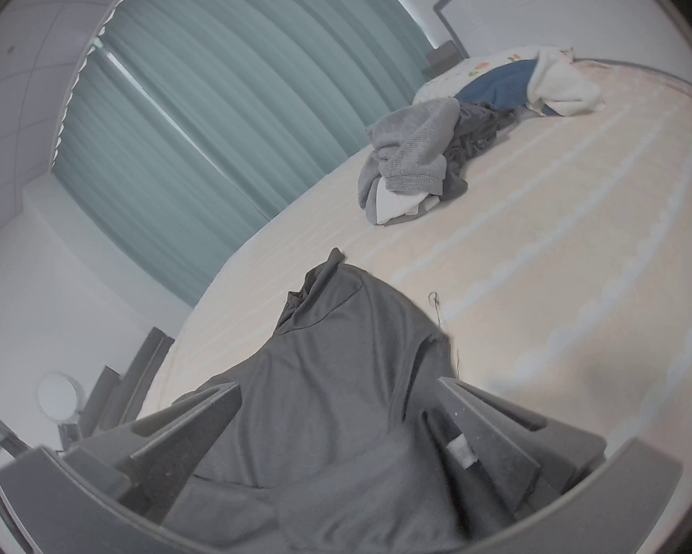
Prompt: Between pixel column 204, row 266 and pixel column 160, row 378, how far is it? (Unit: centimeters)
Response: around 148.1 centimetres

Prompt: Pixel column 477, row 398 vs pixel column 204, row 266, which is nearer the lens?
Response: pixel column 477, row 398

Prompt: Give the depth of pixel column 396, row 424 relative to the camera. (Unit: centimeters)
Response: around 14.0 centimetres

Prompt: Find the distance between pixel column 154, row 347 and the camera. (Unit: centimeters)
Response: around 162.2 centimetres

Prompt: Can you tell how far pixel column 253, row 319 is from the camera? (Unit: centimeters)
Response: around 44.6 centimetres

